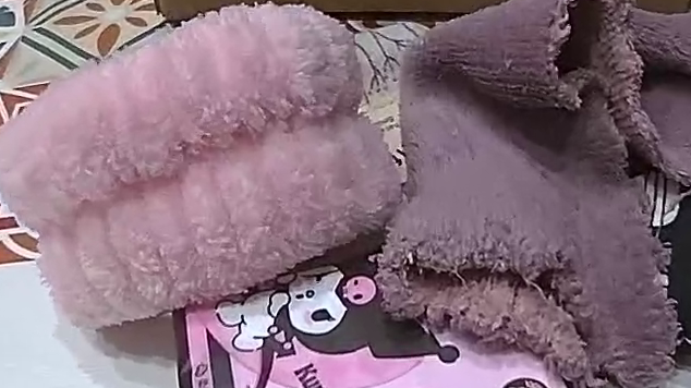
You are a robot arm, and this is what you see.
- If you pull the mauve towel at (543, 190) toward the centre of the photo, on which side of it are you, right or left?
- Left
- In a horizontally flipped, selfie-style version of this photo, is the mauve towel at (543, 190) on the left or right?
- Left
